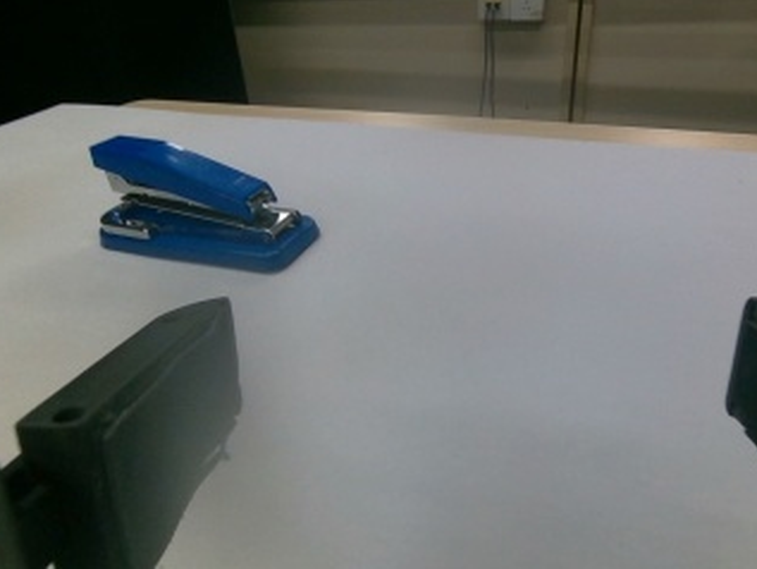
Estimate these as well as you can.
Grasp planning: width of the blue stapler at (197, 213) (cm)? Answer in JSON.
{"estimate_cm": 5.8}
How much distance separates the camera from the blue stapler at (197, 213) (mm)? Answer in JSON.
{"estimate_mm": 292}
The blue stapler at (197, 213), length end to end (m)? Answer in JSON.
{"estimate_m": 0.121}
